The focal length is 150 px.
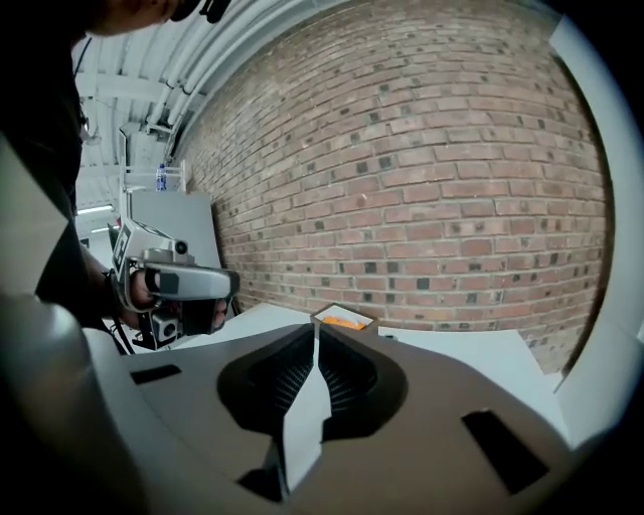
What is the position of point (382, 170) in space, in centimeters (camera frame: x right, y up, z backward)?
(21.2, 27.1, -44.3)

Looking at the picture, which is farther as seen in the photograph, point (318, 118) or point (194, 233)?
point (194, 233)

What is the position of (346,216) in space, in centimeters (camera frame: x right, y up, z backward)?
(10.2, 13.0, -53.9)

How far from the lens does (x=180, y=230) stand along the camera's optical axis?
704mm

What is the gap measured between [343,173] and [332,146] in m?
0.121

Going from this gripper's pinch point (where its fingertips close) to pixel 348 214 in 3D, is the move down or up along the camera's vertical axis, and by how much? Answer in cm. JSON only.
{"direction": "up", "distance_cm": 19.0}

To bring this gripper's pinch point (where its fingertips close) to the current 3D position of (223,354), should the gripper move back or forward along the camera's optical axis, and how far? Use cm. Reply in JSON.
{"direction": "back", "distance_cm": 5.0}

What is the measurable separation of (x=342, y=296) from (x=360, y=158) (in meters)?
0.533

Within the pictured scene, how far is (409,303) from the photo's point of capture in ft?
1.586

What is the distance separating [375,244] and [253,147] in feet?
2.640

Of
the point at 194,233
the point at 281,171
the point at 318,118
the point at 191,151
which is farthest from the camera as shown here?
the point at 191,151

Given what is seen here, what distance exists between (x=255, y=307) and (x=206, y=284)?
2.708 feet

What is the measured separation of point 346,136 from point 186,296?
0.628 metres

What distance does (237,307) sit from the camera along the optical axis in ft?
3.607

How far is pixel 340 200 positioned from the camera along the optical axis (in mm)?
535

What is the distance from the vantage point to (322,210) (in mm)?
580

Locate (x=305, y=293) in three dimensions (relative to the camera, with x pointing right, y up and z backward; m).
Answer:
(-0.064, -0.197, -0.711)

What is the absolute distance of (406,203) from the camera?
0.433 metres

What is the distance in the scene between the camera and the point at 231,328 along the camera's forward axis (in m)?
0.627

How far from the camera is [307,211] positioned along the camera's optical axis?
614mm

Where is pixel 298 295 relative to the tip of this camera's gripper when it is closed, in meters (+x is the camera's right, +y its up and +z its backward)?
(-0.095, -0.162, -0.629)

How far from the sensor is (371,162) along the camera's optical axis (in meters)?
0.453

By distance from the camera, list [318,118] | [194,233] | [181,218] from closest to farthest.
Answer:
1. [318,118]
2. [181,218]
3. [194,233]

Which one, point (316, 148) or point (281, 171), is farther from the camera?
point (281, 171)

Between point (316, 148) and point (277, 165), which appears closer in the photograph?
point (316, 148)

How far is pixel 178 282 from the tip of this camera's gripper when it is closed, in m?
0.126

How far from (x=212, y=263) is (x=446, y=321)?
1.262m
